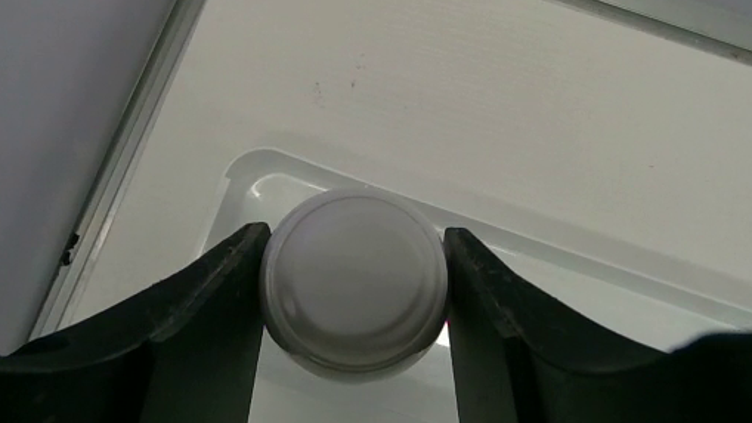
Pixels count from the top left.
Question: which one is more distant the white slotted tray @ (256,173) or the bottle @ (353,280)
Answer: The white slotted tray

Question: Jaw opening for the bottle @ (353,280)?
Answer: Roughly 38 millimetres

